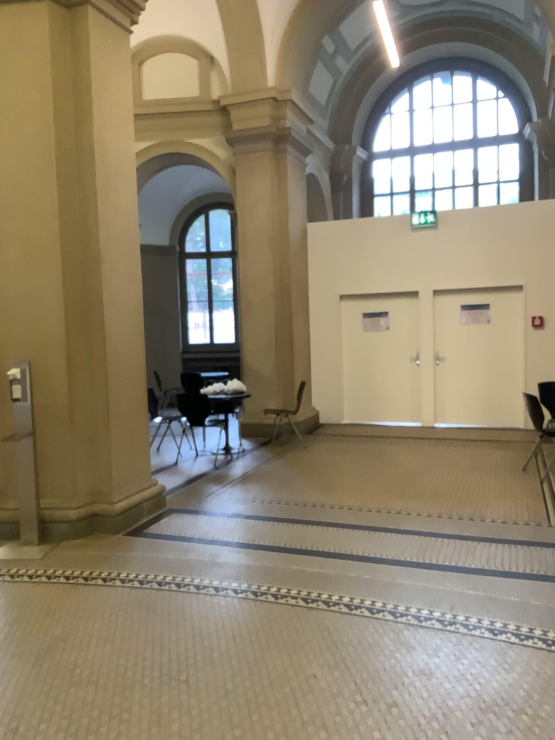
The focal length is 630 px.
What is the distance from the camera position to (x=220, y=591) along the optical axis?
3636 mm

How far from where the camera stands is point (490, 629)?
3082 millimetres

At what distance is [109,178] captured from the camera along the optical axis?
191 inches

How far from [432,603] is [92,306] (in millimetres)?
3179

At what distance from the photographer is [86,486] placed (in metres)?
4.80

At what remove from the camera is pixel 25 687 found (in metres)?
2.72

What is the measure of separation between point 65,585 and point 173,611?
81 cm

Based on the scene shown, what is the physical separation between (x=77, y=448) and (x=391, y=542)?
2422 mm

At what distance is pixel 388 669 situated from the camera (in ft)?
9.05

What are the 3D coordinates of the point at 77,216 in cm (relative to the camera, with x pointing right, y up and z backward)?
(-150, 115, -470)

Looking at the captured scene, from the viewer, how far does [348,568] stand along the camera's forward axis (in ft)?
12.9

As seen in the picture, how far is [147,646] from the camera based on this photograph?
3.02 meters

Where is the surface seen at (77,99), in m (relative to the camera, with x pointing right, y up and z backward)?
(-1.49, 2.02, -4.67)

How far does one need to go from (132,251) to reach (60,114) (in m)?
1.10

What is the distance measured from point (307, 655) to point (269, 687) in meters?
0.30

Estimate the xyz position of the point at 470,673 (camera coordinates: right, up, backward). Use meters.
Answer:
(0.84, -1.32, -2.72)

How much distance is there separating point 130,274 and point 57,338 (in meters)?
0.77

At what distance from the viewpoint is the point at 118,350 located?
4.89m
